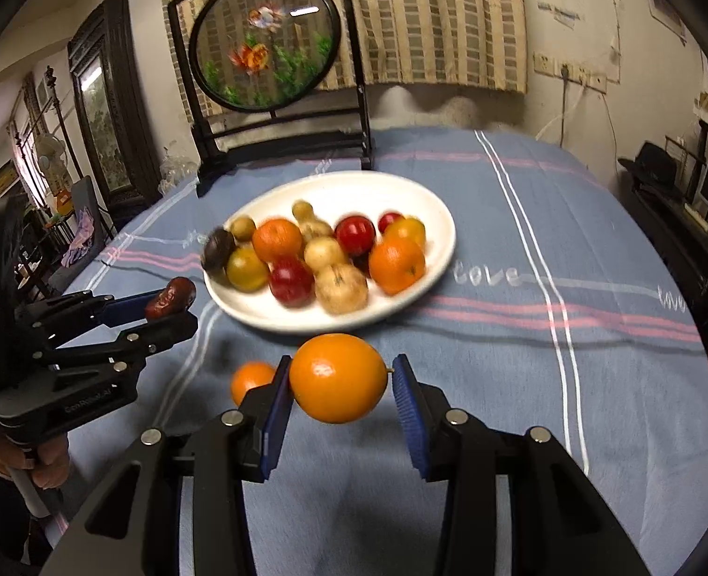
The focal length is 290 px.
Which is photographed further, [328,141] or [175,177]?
[175,177]

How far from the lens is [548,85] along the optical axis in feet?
2.257

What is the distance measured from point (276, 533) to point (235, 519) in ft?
0.430

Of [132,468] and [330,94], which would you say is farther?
[330,94]

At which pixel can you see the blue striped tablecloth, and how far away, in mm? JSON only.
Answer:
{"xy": [561, 209], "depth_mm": 297}

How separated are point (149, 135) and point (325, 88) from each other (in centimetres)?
113.5

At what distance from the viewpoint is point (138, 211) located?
131.8cm

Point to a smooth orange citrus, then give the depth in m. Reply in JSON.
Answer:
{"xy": [338, 377], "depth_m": 0.095}

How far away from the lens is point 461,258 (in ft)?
0.873

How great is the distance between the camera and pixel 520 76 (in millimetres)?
628

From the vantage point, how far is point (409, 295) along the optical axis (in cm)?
20.3

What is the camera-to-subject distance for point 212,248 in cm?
23.4

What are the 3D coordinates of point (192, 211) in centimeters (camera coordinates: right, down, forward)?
(-29.0, -14.0, 44.9)

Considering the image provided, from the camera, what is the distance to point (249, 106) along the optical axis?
44.6 cm

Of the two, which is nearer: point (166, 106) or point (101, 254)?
point (101, 254)

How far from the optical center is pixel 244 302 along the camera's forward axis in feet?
0.825

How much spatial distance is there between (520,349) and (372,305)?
0.123m

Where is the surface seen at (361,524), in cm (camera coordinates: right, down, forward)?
(0.6, 13.5, 12.3)

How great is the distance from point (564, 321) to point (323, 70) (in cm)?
50.0
